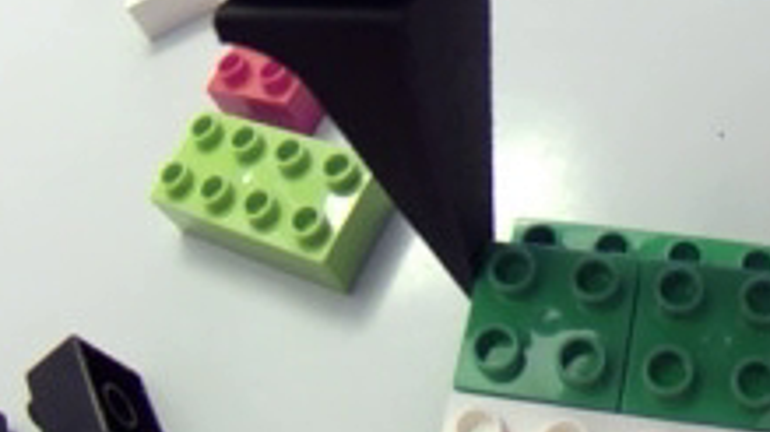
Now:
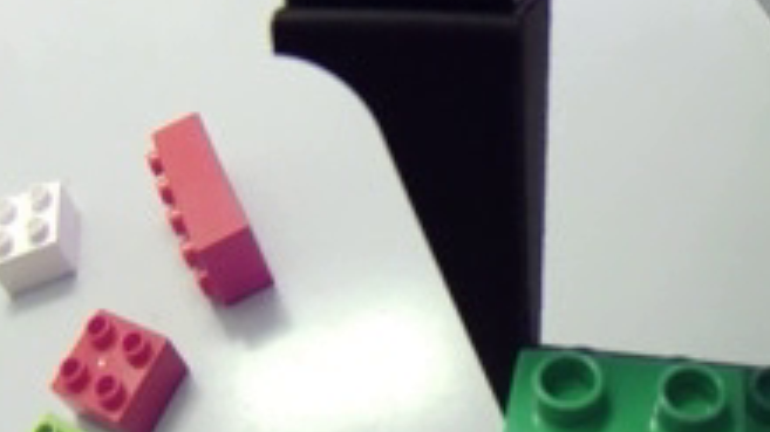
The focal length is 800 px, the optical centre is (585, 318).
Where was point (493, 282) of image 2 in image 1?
moved
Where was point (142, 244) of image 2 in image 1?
out of view
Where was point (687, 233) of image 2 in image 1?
out of view
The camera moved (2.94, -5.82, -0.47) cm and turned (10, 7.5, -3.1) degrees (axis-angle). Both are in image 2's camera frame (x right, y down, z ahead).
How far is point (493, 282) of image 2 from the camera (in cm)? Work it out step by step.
In image 1: it moved, so can't triangulate
Depth ≈ 11.0 cm
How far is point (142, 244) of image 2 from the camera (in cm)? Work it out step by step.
In image 1: out of view, so can't triangulate
Depth ≈ 25.7 cm
